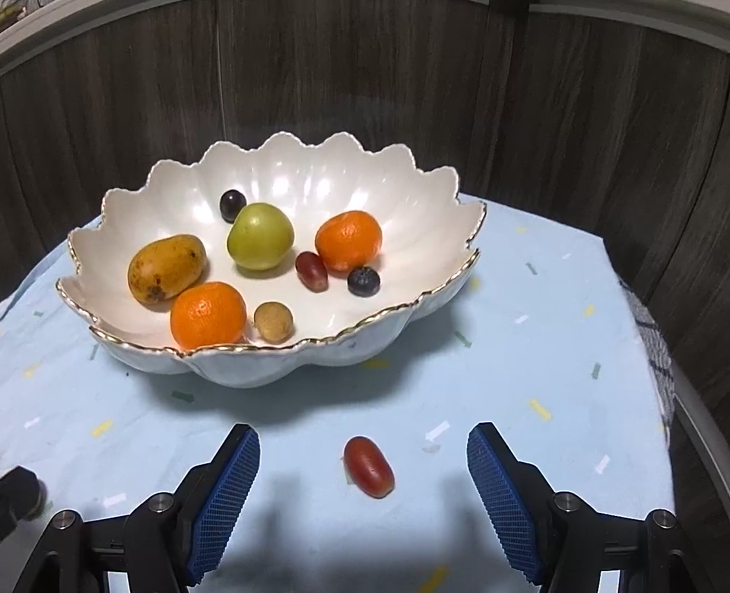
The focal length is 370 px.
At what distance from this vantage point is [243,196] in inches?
12.18

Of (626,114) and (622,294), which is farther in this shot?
(626,114)

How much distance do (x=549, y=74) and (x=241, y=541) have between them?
58.4cm

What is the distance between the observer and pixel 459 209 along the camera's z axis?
0.240 metres

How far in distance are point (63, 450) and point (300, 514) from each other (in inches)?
5.76

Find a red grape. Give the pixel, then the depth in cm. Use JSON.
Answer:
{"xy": [370, 466], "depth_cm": 14.6}

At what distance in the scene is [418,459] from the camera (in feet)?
0.526

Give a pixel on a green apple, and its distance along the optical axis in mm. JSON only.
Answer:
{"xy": [259, 235], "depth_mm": 235}

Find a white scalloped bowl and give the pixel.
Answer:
(416, 302)

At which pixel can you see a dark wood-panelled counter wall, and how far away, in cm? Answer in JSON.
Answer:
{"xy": [536, 101], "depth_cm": 43.9}

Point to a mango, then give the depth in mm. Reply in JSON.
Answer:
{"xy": [167, 268], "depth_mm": 213}

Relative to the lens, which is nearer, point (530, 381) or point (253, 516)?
point (253, 516)

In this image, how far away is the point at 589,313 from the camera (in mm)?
242

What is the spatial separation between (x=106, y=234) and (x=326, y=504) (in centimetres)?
24.0

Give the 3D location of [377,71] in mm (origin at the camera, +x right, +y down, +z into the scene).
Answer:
(19, -332, 464)

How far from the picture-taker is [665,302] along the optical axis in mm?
282

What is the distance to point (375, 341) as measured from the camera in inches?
6.07

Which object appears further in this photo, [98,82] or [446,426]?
[98,82]

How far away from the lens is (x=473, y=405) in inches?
7.25

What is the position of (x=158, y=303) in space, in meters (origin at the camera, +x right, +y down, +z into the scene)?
(-0.139, 0.002, 0.219)

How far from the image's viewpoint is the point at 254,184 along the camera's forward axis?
0.327 metres

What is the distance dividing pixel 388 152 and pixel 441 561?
0.998 feet

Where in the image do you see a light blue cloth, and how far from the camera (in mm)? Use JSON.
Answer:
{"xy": [536, 374], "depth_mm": 200}
